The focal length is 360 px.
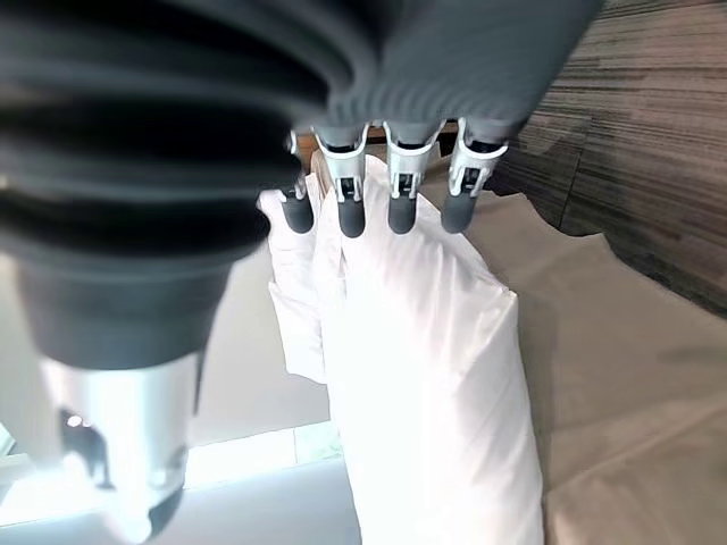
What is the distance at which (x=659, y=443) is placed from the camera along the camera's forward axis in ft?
0.911

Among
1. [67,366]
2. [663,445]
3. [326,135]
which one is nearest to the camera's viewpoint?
[67,366]

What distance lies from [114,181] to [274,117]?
2.7 centimetres

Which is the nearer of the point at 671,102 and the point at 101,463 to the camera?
the point at 101,463

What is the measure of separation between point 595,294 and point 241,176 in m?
0.429

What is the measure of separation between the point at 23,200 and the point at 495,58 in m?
0.086

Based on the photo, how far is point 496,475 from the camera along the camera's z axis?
29.5 centimetres

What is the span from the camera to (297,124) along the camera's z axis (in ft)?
0.222

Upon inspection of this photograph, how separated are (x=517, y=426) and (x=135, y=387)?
31.1cm

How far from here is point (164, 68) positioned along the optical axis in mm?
49

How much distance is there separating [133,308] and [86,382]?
0.021m

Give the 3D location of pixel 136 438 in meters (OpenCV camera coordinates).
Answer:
(-0.047, 0.034, 0.080)

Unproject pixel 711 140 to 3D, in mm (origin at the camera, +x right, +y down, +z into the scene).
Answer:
(548, -224, 531)

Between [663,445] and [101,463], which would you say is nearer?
[101,463]

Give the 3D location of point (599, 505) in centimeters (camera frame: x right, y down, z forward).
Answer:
(18.4, 15.9, 26.1)

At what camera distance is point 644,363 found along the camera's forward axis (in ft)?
1.056

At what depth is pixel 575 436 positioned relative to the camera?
294 millimetres

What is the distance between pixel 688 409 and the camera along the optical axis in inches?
11.39

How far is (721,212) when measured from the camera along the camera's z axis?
536 millimetres

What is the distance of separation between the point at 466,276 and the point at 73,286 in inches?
14.51

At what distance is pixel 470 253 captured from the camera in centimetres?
41.3

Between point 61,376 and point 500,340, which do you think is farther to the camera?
point 500,340

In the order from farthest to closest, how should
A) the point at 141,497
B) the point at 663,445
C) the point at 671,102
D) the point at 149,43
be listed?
the point at 671,102, the point at 663,445, the point at 141,497, the point at 149,43
